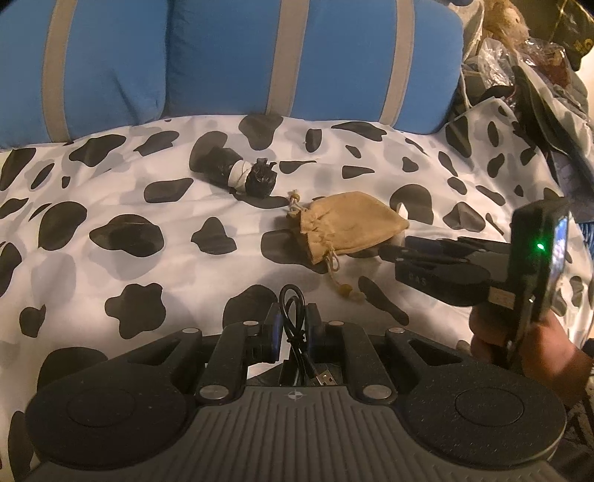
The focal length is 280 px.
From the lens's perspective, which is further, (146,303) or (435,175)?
(435,175)

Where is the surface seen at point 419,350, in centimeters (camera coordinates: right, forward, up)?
(4.2, 8.2, -3.5)

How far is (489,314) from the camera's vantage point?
165 millimetres

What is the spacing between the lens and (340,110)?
0.455 meters

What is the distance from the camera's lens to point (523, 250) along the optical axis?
0.424 feet

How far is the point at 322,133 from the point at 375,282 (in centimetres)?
26.9

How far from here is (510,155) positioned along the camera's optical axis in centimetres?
43.9

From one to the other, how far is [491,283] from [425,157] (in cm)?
34.0

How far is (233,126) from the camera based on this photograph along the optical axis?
40.9 centimetres

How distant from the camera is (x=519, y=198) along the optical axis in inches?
16.66

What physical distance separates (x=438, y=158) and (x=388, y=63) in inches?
8.50

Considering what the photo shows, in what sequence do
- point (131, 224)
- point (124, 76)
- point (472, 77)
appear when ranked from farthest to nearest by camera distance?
point (472, 77)
point (124, 76)
point (131, 224)

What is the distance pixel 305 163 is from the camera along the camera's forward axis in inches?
15.02

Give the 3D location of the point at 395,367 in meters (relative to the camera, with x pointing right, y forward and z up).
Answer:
(0.033, 0.080, -0.039)

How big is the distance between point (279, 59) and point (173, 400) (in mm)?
462

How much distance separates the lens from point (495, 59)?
1.391 feet

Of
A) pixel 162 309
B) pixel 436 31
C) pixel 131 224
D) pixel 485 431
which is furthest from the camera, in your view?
pixel 436 31

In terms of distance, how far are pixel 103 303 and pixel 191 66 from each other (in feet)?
1.211

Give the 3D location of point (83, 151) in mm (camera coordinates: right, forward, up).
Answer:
(-336, 325, 152)

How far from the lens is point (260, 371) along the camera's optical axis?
20.8 cm

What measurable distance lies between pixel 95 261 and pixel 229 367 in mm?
241

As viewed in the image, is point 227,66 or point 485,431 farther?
point 227,66

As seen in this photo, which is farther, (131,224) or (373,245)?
(373,245)
